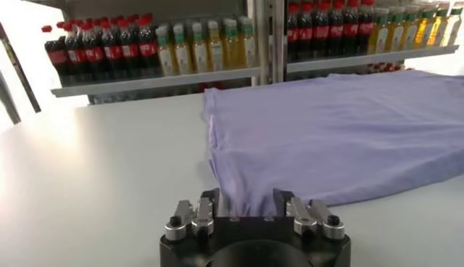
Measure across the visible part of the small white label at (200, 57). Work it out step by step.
Actual span ≈ 10.7 cm
Edges: (199, 46), (202, 72)
Span in the image = √((202 - 199)² + (72 - 46)²) = 26 px
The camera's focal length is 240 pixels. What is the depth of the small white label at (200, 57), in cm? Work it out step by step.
Depth = focal length × actual span / span in the image = 240 × 10.7 / 26 = 98.8 cm
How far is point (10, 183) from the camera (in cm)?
29.0
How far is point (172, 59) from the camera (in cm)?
101.1
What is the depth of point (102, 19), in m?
1.05
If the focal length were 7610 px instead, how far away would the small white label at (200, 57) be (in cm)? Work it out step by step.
Depth = focal length × actual span / span in the image = 7610 × 10.7 / 26 = 3131.8 cm
